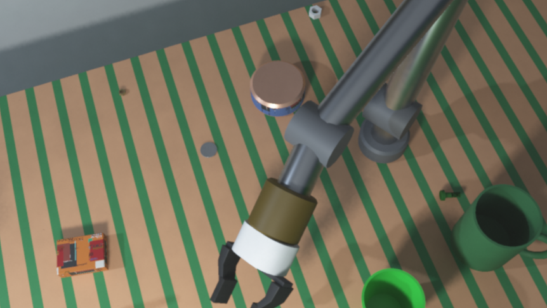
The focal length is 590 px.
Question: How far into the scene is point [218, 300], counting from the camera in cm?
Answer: 71.1 centimeters

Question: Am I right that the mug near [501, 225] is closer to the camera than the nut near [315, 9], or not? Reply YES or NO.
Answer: YES

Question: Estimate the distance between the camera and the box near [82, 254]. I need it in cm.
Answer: 80.9 centimeters

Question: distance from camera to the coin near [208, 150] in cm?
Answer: 89.2 centimeters

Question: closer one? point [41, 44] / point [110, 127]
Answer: point [110, 127]

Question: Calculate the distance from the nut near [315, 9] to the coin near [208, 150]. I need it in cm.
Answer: 30.7 centimeters

